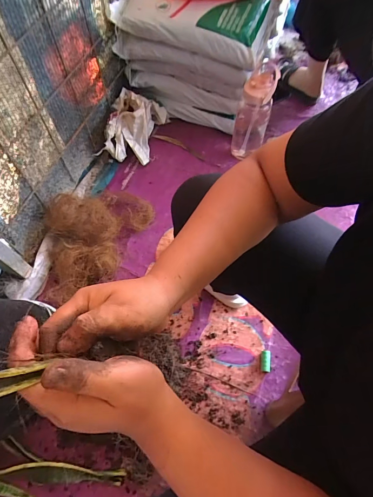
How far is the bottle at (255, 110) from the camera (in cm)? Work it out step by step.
Edge pixels: (268, 60), (241, 159)
Actual size ≈ 34.1 cm
Apparent size = √((268 − 241)² + (159 − 60)²) = 103 px
Focal length ≈ 310 px
Depth = focal length × actual size / apparent size = 310 × 34.1 / 103 = 102.6 cm
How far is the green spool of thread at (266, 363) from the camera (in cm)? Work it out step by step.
Edge pixels: (265, 350), (265, 373)
Actual size ≈ 6.0 cm
Apparent size = 373 − 350 = 23 px
Depth = focal length × actual size / apparent size = 310 × 6.0 / 23 = 80.9 cm
